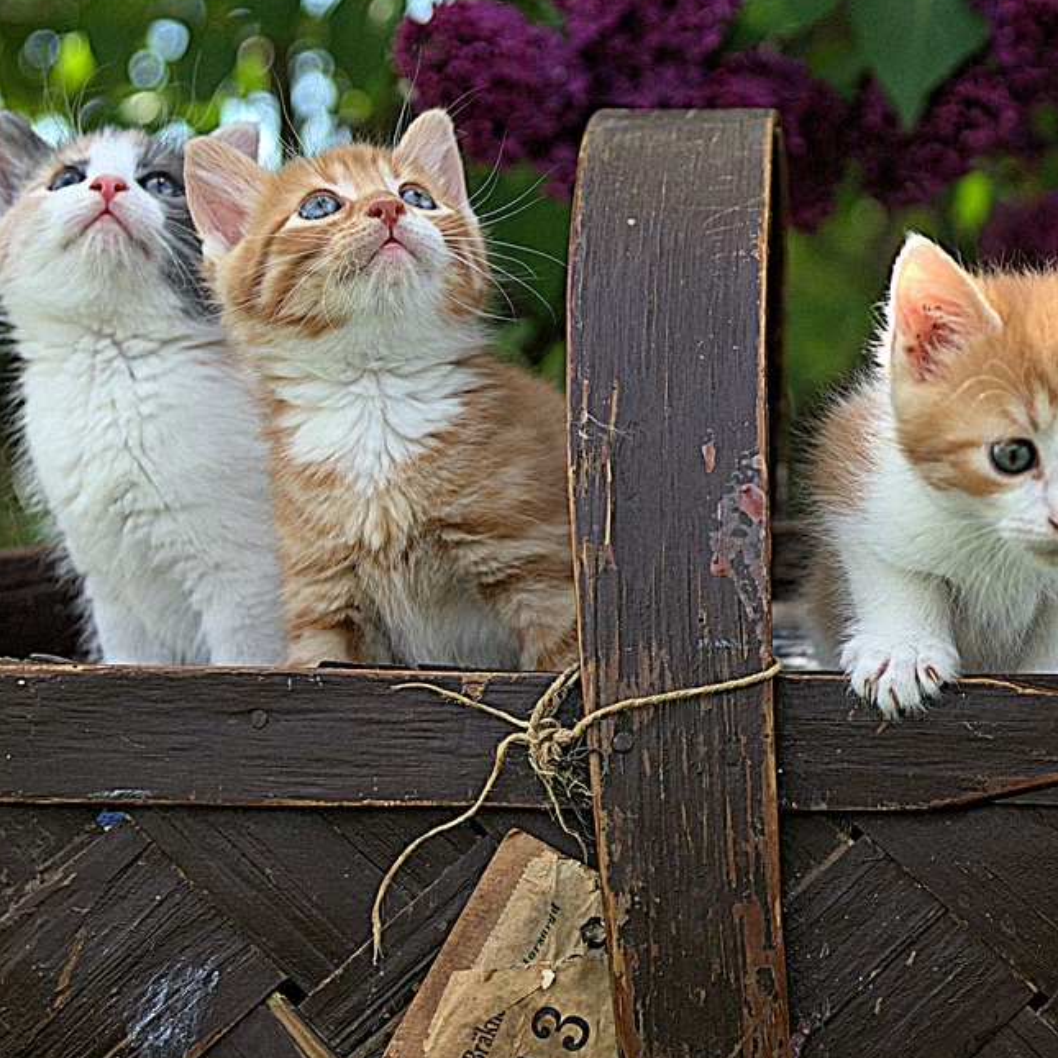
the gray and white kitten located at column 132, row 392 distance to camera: 73.5 cm
